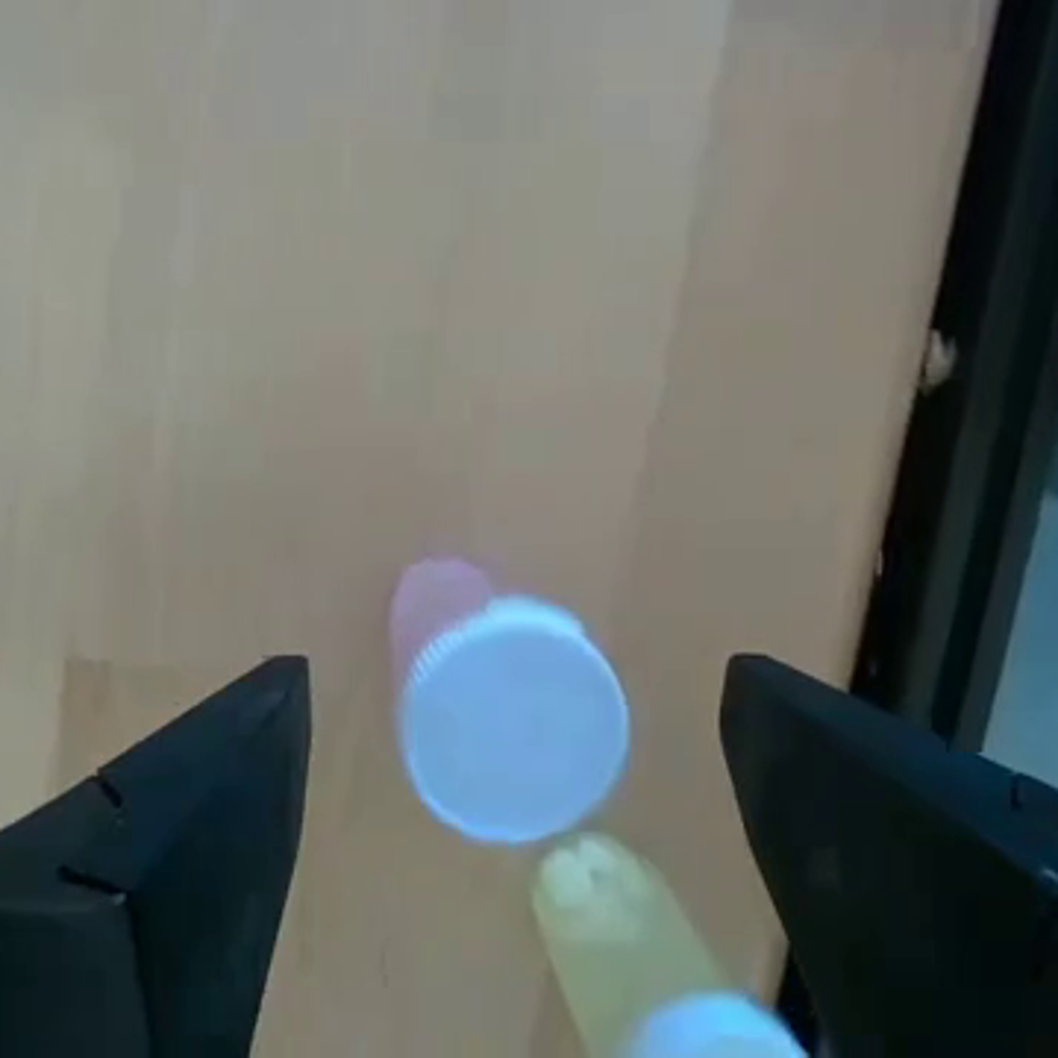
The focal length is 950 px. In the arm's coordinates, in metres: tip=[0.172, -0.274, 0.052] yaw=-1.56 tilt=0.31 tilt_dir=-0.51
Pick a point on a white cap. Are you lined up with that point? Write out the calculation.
White cap: at (504, 715)
Where the gripper would land: (506, 699)
Offset right in the image ≈ 0.000 m
Offset up in the image ≈ -0.002 m
Image right, in the arm's axes = (cos(yaw), sin(yaw)) = (cos(-1.56), sin(-1.56)) = (0.011, -1.000)
Image up, in the arm's axes = (-sin(yaw), cos(yaw)) = (1.000, 0.011)
Move = offset right * image right + offset up * image up = 0.000 * (0.011, -1.000) + (-0.002) * (1.000, 0.011) = (-0.002, 0.000) m
New position = tip + move = (0.172, -0.274) + (-0.002, 0.000) = (0.170, -0.274) m
Length of the move = sqrt((-0.002)^2 + 0.000^2) = 0.002 m
Lined up (within 0.02 m)? 0.002 < 0.02, so yes
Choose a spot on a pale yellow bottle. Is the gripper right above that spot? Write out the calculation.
Pale yellow bottle: at (636, 938)
Where the gripper would land: (506, 699)
Offset right in the image ≈ 0.027 m
Offset up in the image ≈ -0.044 m
Image right, in the arm's axes = (cos(yaw), sin(yaw)) = (cos(-1.56), sin(-1.56)) = (0.011, -1.000)
Image up, in the arm's axes = (-sin(yaw), cos(yaw)) = (1.000, 0.011)
Move = offset right * image right + offset up * image up = 0.027 * (0.011, -1.000) + (-0.044) * (1.000, 0.011) = (-0.044, -0.027) m
New position = tip + move = (0.172, -0.274) + (-0.044, -0.027) = (0.128, -0.301) m
Length of the move = sqrt((-0.044)^2 + (-0.027)^2) = 0.052 m
Lined up (within 0.02 m)? 0.052 >= 0.02, so no
